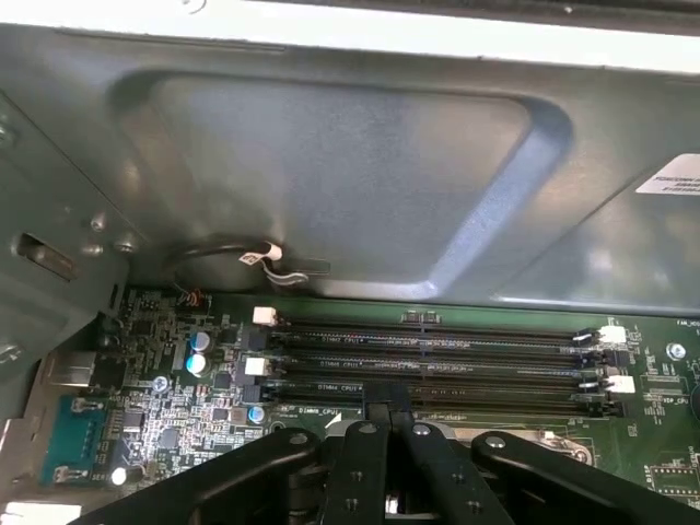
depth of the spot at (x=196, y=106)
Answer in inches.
Looks like 3.4 in.
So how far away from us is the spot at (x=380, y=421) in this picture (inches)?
The camera is 5.0 in from the spot at (x=380, y=421).
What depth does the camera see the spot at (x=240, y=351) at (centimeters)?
Roughly 18.6 cm.
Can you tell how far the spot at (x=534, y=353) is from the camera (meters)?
0.190 m, roughly.
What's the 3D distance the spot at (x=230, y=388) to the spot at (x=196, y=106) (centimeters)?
The distance is about 12.7 cm.
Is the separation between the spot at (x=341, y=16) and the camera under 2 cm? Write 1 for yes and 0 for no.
0
